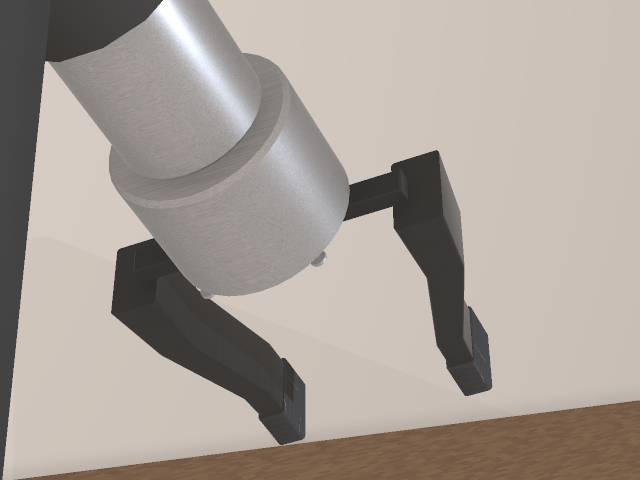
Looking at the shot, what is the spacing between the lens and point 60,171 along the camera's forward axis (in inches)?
153.33

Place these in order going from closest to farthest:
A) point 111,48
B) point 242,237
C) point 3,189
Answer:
point 3,189
point 111,48
point 242,237

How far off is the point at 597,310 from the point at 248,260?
442.0 cm

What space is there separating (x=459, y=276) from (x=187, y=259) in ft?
0.266

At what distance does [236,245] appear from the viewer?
1.532ft

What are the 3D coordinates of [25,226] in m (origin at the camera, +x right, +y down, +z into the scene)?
(-0.045, -0.002, 0.266)

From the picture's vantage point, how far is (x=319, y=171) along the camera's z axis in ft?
1.554

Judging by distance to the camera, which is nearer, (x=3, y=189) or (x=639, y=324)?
(x=3, y=189)

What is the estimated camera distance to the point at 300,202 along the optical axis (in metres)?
0.468

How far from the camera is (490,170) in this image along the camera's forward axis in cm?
454.1

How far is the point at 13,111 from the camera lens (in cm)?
25.6

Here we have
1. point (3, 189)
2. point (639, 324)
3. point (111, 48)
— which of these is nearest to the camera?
point (3, 189)

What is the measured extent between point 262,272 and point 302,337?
384.1 centimetres

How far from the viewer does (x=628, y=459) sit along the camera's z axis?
4.339 metres

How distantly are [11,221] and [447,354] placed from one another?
0.287 metres

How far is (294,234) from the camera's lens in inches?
18.56

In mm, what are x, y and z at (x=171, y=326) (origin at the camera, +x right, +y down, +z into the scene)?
(-44, 26, 517)

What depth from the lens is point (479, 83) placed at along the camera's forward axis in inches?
176.28

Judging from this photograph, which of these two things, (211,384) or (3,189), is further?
(211,384)

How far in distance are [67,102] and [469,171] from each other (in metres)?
1.149

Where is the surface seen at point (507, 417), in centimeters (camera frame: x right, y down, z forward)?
(50.8, 48.1, 469.9)

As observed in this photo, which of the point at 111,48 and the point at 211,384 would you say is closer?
the point at 111,48

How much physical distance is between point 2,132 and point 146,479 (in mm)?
3803
